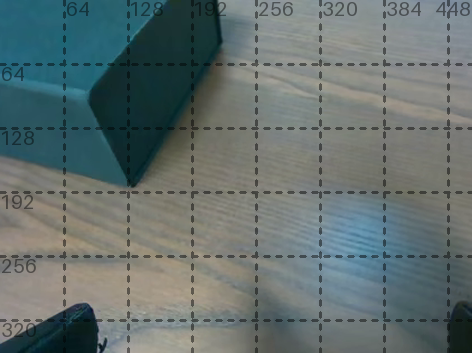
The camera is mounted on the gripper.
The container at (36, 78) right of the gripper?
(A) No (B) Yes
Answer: (A)
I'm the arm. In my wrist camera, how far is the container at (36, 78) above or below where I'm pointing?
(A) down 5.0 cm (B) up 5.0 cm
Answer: (B)
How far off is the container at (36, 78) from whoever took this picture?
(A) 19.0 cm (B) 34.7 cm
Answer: (A)
